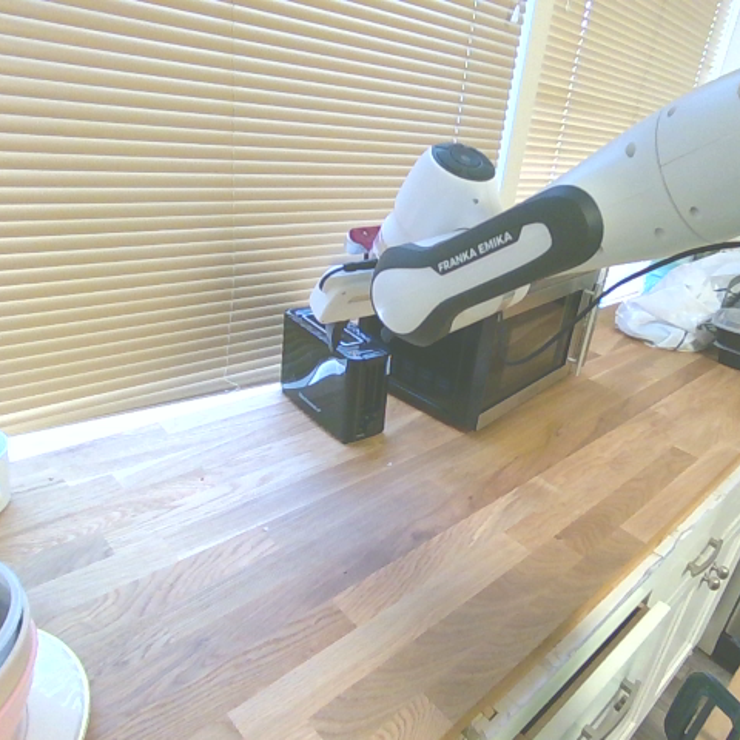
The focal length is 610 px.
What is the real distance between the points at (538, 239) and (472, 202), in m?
0.160
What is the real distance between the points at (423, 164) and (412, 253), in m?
0.114
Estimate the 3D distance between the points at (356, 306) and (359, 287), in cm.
4.1
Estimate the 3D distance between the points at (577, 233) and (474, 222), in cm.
18.8
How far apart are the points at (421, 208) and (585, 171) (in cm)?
21.4
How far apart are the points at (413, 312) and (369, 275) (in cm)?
17.9
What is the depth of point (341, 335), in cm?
81.0
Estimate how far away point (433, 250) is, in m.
0.534
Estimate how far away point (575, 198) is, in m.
0.446
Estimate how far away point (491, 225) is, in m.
0.490
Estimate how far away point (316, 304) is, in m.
0.723
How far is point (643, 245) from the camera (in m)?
0.457
